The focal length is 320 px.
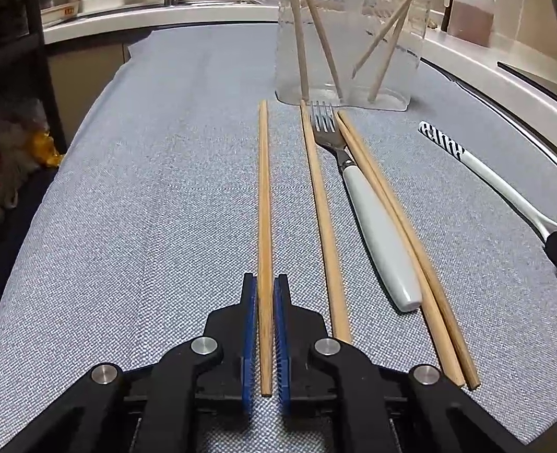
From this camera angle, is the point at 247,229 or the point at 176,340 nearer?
the point at 176,340

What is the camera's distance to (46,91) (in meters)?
0.612

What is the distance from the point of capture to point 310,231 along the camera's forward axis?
0.165 meters

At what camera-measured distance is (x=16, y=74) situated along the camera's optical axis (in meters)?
0.538

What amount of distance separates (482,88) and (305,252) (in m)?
0.413

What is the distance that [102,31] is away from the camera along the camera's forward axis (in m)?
0.577

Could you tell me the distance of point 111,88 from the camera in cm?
32.9

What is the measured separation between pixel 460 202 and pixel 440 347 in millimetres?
119

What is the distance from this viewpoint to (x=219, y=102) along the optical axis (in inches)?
11.14

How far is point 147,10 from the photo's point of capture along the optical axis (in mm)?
615

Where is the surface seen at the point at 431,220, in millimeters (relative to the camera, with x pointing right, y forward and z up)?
(93, 179, 2)

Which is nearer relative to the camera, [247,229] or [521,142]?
[247,229]

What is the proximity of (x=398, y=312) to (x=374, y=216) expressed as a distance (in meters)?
0.053

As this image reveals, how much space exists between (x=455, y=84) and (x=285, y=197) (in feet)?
1.364

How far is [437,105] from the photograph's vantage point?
335 millimetres

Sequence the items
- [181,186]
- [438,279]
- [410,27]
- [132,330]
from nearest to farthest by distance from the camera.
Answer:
[132,330] < [438,279] < [181,186] < [410,27]

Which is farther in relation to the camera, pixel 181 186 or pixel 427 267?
pixel 181 186

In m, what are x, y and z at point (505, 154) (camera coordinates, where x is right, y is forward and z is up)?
(0.232, 0.260, 0.068)

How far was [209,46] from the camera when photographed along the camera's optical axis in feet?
1.523

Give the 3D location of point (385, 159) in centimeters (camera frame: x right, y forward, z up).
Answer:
(8.0, 22.7, 4.9)

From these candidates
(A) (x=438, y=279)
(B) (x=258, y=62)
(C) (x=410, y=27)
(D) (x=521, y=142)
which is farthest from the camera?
(B) (x=258, y=62)

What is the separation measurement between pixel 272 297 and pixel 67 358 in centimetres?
8.9

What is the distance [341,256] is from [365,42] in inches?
8.79
